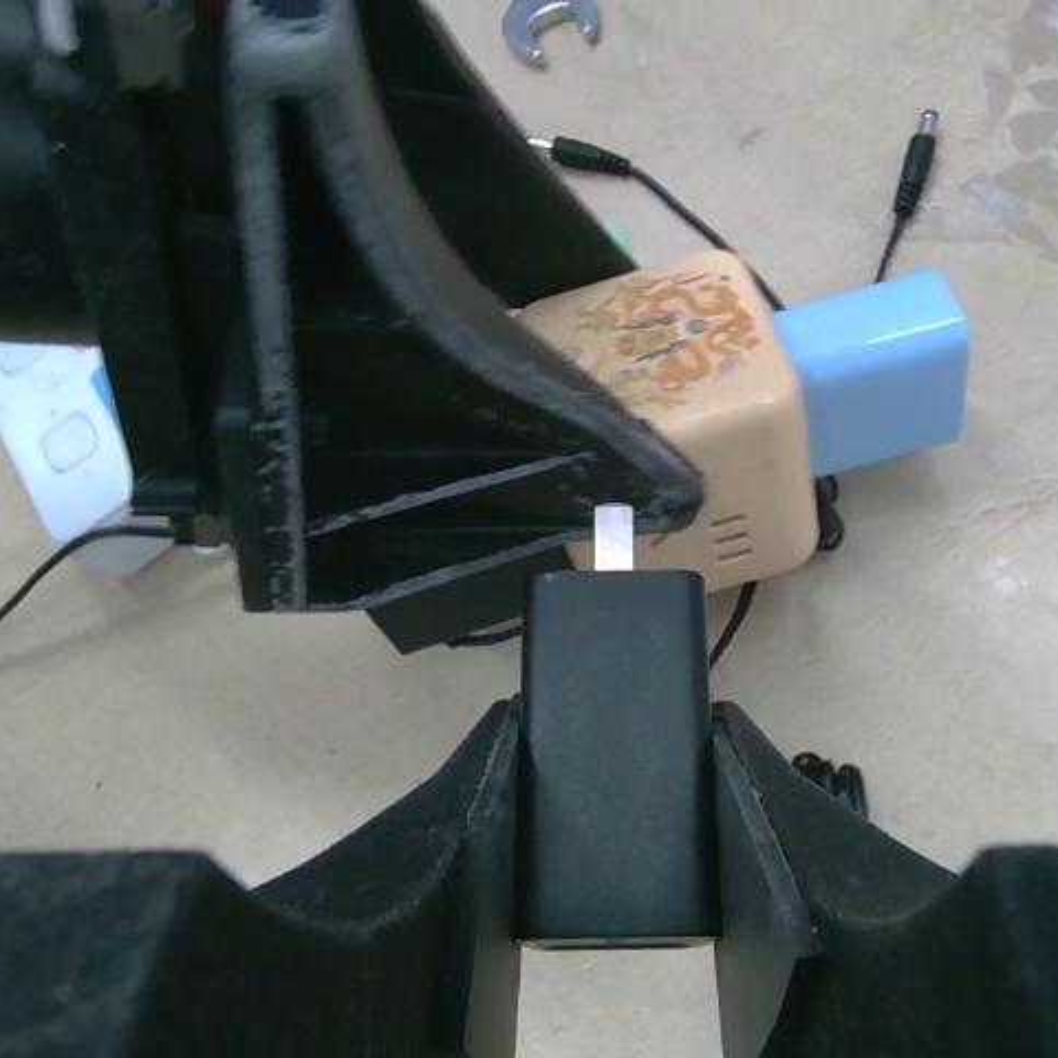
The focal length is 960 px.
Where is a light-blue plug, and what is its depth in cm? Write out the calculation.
Position in the image: (878, 342)
Opposite edges: (861, 290), (904, 452)
Apparent span = √((904 − 861)² + (452 − 290)²) = 168 px
Real span ≈ 4.0 cm
Depth = focal length × real span ÷ apparent span = 960 × 4.0 ÷ 168 = 22.9 cm
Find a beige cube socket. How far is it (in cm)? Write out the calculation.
Position in the image: (671, 331)
Opposite edges: (628, 276), (768, 573)
Apparent span = √((768 − 628)² + (573 − 276)²) = 328 px
Real span ≈ 7.4 cm
Depth = focal length × real span ÷ apparent span = 960 × 7.4 ÷ 328 = 21.7 cm
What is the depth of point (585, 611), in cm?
13.1
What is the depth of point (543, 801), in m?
0.119
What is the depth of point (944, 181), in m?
0.291
